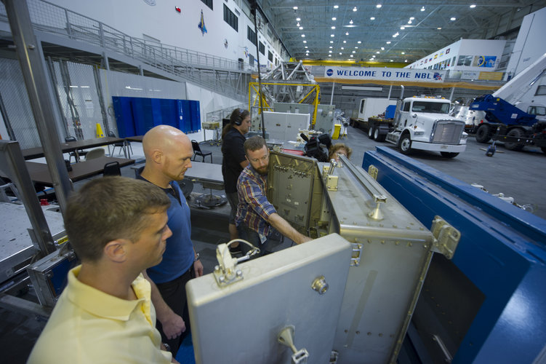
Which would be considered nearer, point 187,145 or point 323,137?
point 187,145

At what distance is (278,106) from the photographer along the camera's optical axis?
26.6 feet

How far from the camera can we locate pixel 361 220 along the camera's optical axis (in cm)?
106

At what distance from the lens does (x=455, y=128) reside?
8156 millimetres

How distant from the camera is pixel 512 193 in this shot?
5570 mm

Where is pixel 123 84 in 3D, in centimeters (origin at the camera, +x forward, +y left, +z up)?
(809, 561, 365)

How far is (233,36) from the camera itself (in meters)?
18.8

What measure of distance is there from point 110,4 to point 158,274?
12.2 meters

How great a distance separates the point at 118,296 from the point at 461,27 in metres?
31.5

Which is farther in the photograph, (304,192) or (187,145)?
(304,192)

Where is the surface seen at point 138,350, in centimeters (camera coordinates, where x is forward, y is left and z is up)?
(69, 43, -54)

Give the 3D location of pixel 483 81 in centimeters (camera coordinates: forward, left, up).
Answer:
(1666, -1626, 779)

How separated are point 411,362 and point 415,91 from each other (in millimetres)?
26558

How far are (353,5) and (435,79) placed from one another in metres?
8.57

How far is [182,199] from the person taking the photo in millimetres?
1634

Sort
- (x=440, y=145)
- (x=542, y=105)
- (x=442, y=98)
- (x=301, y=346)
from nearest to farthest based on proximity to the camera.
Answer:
(x=301, y=346)
(x=440, y=145)
(x=442, y=98)
(x=542, y=105)

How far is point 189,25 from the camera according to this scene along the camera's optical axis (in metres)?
13.4

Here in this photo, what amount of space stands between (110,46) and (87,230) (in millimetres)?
10902

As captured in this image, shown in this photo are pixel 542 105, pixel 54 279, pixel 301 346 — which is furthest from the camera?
pixel 542 105

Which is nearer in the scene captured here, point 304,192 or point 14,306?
point 14,306

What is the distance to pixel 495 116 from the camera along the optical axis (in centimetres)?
1175

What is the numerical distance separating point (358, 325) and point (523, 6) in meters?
28.6

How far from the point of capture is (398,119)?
1049 cm
